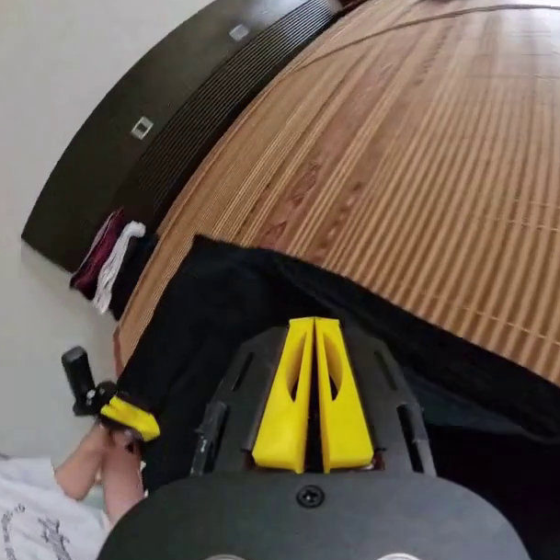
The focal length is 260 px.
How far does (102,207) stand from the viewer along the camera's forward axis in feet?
4.564

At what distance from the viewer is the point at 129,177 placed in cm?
139.9

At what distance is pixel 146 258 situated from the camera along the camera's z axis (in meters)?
1.502

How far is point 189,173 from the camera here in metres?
1.545

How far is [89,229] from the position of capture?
1394 mm

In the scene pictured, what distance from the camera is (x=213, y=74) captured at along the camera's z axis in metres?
1.360

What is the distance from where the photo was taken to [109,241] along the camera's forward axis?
1.395 metres

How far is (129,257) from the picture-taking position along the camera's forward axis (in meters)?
1.464
